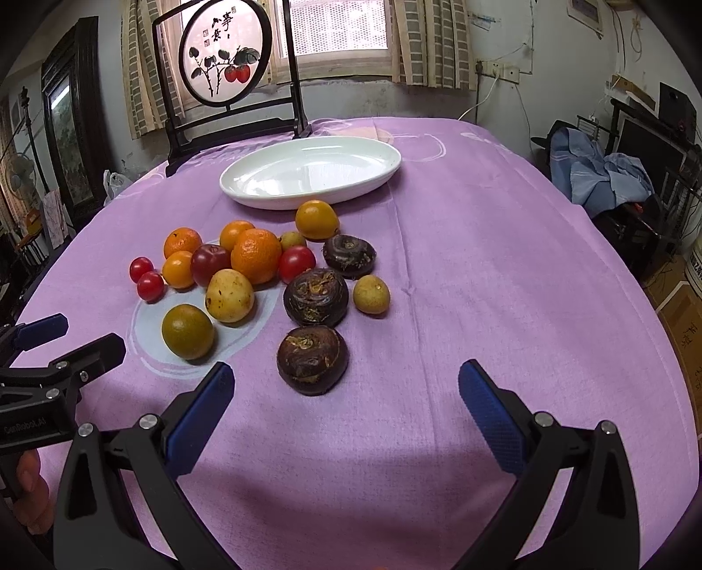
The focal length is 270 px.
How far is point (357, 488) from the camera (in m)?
0.106
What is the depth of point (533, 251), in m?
0.217
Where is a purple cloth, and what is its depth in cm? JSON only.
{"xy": [378, 472], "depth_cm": 11.2}
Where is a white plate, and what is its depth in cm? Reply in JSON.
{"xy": [330, 169], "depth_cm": 38.0}
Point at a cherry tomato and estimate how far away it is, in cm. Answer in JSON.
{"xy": [298, 258], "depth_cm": 20.3}
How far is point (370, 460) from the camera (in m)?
0.117
